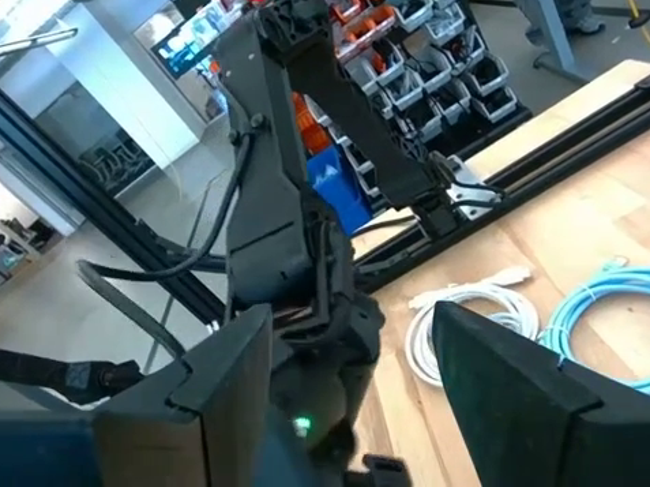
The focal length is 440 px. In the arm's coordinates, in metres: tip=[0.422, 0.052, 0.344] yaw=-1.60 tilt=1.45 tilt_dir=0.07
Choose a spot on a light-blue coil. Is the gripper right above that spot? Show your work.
Light-blue coil: at (632, 330)
Where the gripper would land: below the image
Gap right in the image ≈ 0.112 m
Gap up in the image ≈ 0.227 m
Image right, in the arm's axes = (cos(yaw), sin(yaw)) = (cos(-1.60), sin(-1.60)) = (-0.029, -1.000)
Image up, in the arm's axes = (-sin(yaw), cos(yaw)) = (1.000, -0.029)
Move = gap right * image right + gap up * image up = 0.112 * (-0.029, -1.000) + 0.227 * (1.000, -0.029) = (0.224, -0.119) m
Goal = tip + move = (0.422, 0.052) + (0.224, -0.119) = (0.646, -0.067) m
Length of the move = sqrt(0.224^2 + (-0.119)^2) = 0.254 m
Lined up (within 0.02 m)? 0.254 >= 0.02, so no
